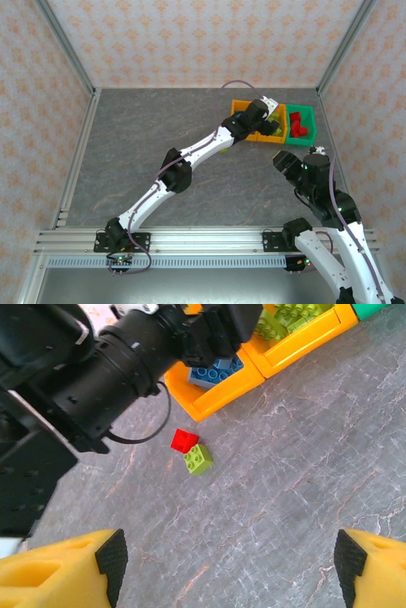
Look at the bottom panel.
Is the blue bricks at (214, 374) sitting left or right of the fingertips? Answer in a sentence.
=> With the gripper as reference, the blue bricks at (214, 374) sits to the left.
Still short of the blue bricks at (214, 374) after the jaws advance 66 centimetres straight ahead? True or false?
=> false
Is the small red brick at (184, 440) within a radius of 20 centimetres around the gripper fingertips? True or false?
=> false
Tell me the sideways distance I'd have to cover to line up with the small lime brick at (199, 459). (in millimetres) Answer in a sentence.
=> The side-to-side move that centers the gripper on the small lime brick at (199, 459) is 41 millimetres to the left.
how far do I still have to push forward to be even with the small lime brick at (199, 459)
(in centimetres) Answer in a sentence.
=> The approach depth from the fingertips to the small lime brick at (199, 459) is about 28.4 centimetres.
